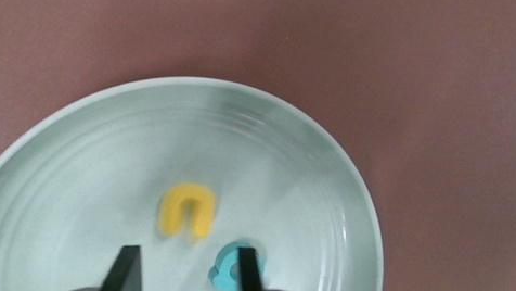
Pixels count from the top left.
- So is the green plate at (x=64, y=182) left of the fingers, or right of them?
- Going by the photo, left.
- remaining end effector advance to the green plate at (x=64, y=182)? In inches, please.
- 1.1 inches from the fingertips.
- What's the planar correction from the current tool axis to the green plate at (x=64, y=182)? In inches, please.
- It's 2.3 inches to the left and 1.1 inches up in the gripper's frame.
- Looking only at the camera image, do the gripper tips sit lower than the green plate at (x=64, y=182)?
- Yes.
